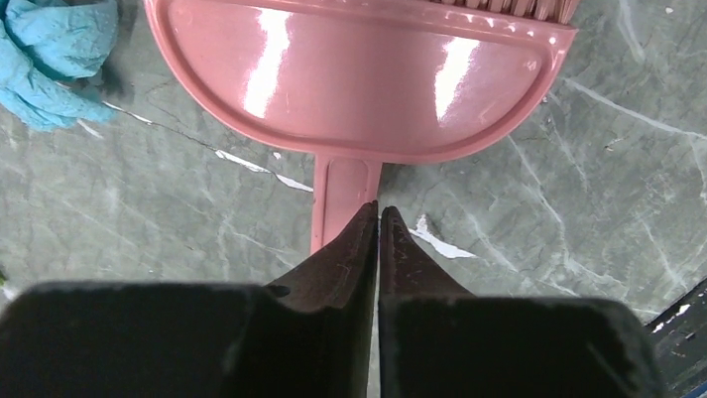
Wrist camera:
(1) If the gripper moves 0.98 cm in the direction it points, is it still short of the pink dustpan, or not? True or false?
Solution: true
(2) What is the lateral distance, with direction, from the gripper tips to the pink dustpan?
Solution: left 0.4 cm
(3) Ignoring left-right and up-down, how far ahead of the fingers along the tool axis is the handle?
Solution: approx. 1.0 cm
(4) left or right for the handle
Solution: left
